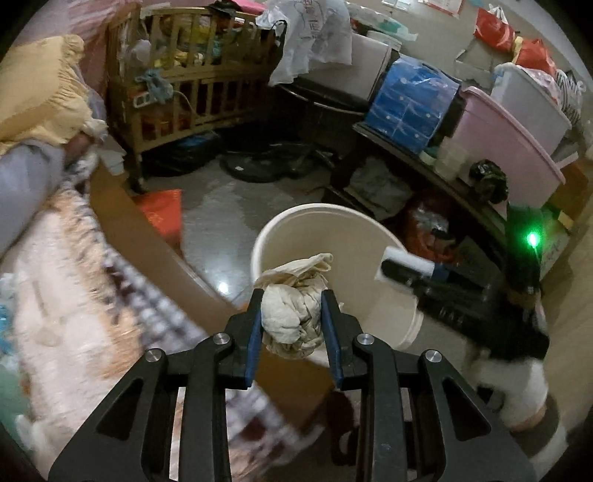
(1) At which pixel can you see a crumpled beige paper wad, and how far away, in inches?
Solution: (293, 315), 4.3 inches
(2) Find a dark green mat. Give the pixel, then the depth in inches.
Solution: The camera can't see the dark green mat from here.
(3) From where this photo was taken, how far away is the cream bucket?
Solution: The scene depth at the cream bucket is 13.4 inches.
